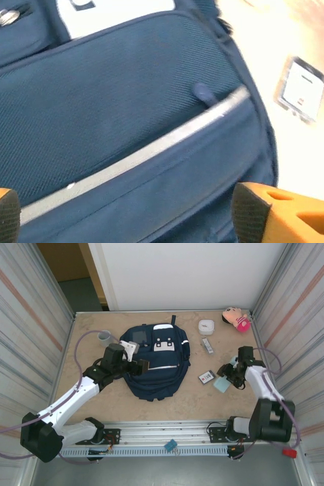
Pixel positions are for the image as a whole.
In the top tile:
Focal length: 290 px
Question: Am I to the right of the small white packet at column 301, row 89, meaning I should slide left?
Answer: no

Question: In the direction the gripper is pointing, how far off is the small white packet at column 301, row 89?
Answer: That'd be 29.0 cm.

